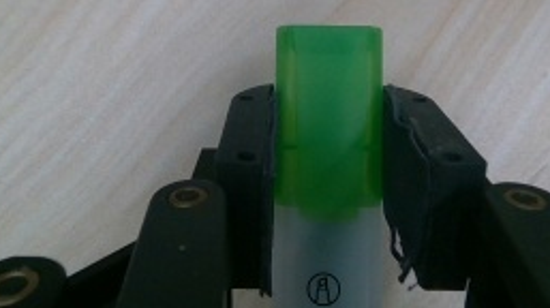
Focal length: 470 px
How far are the green-capped highlighter located at (x=328, y=219) and the green cap located at (x=328, y=54) from each other? Round it. 3 cm
How much jaw opening does the green cap located at (x=328, y=54) require? Round it. 2 cm
Figure out the length of the green cap located at (x=328, y=54). Round it. 4 cm
